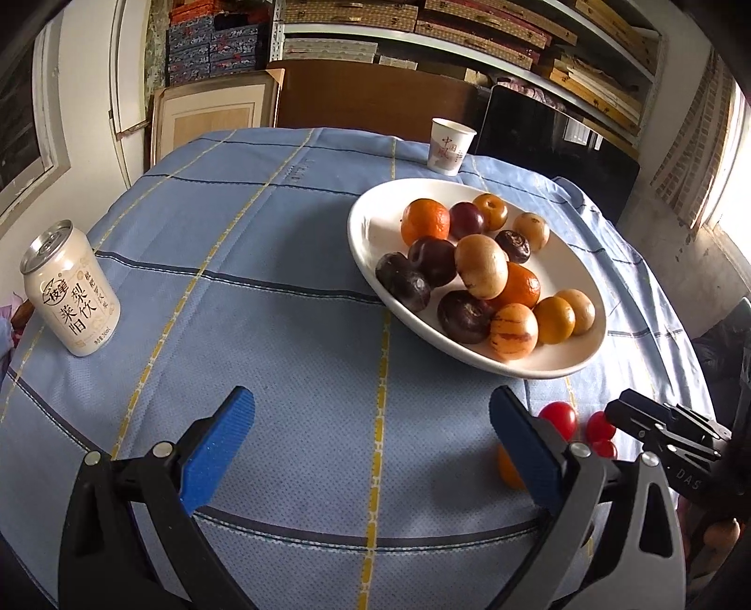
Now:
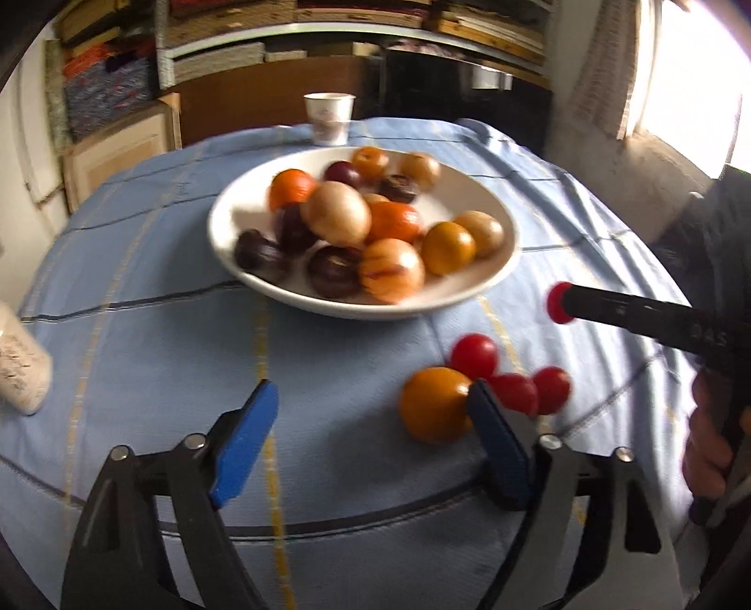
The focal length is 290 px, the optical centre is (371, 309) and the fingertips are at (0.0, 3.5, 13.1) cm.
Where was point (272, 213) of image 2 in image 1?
[406, 237]
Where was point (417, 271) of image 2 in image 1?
[536, 340]
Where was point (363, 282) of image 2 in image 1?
[494, 339]
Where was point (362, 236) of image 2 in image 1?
[497, 294]
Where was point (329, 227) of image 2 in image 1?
[480, 281]
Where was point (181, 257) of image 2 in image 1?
[295, 248]
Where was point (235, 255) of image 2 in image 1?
[379, 276]
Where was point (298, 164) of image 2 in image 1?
[430, 193]
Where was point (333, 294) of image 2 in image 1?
[461, 339]
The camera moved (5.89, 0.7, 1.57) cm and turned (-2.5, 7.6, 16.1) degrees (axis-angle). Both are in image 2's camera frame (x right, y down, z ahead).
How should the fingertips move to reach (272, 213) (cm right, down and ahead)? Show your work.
Same point in image 1: (406, 237)
Lens distortion: too large to triangulate
Depth by eye ≈ 21.8 cm
Right of the camera ≈ -8.1 cm
Down from the camera ≈ -7.8 cm
From the fingertips = (right, down, depth) - fingertips = (-8.1, -7.8, 21.8) - (0.0, 3.5, 13.1) = (-8.1, -11.3, 8.7) cm
Between the fingers? no
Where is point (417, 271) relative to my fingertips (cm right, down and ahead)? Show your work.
Same point in image 1: (536, 340)
Lens distortion: too large to triangulate
Depth by eye ≈ 16.5 cm
Right of the camera = (x - centre x) · depth / focal length = (417 - 371) · 16.5 / 290 = 2.6 cm
Down from the camera = (y - centre y) · depth / focal length = (271 - 309) · 16.5 / 290 = -2.2 cm
From the fingertips = (right, down, depth) - fingertips = (2.6, -2.2, 16.5) - (0.0, 3.5, 13.1) = (2.6, -5.7, 3.4) cm
Between the fingers? no
